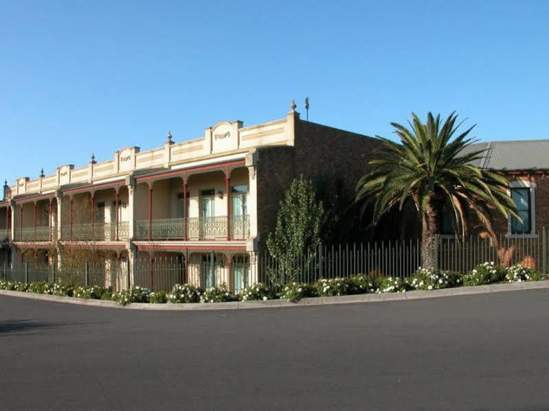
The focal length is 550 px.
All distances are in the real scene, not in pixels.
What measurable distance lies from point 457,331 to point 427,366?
104 inches

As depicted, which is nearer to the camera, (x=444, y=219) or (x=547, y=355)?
(x=547, y=355)

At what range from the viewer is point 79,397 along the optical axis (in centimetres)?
624

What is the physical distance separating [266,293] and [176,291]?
9.34 feet

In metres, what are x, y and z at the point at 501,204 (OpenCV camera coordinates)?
(7.21, -0.02, 17.36)

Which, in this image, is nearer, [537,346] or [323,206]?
[537,346]

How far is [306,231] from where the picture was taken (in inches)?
710

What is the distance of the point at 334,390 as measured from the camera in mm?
6145

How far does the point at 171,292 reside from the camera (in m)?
16.6

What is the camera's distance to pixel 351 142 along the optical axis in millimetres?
21875

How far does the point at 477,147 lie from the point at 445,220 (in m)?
5.53

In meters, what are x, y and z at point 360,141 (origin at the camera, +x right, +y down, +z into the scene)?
(3.52, -2.65, 22.42)

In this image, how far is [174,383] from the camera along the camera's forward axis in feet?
22.0

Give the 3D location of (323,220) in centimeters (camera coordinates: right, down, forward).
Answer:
(163, 50, 1823)

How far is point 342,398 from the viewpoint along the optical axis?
5.84m

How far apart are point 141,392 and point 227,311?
8.12 metres

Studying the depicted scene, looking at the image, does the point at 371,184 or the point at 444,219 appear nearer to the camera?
the point at 371,184

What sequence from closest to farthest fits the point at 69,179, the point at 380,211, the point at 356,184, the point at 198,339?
the point at 198,339 → the point at 380,211 → the point at 356,184 → the point at 69,179

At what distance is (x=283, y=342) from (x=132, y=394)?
11.3 ft

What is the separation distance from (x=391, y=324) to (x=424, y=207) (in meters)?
7.26

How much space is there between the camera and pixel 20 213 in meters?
36.0

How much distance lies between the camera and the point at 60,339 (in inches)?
414

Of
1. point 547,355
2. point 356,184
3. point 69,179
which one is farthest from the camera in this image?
point 69,179
